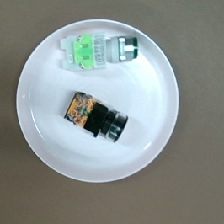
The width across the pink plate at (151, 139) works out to 18.6 cm.
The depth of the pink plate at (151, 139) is 38.8 cm.
